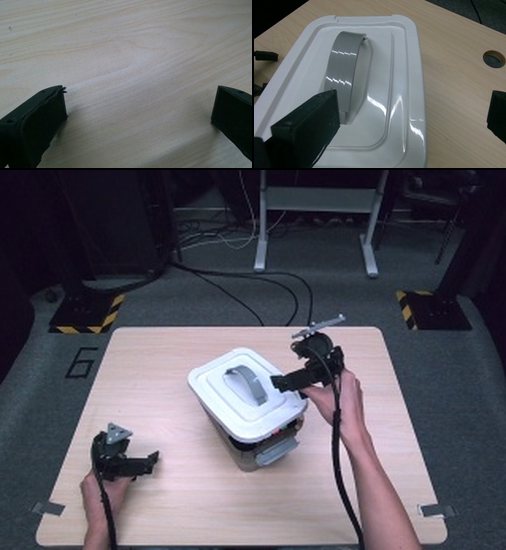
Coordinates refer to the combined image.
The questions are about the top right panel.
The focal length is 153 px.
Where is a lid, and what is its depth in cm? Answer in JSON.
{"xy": [398, 116], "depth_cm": 14.9}
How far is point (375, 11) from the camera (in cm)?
43.7
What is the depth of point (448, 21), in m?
0.41
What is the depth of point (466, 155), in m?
0.27
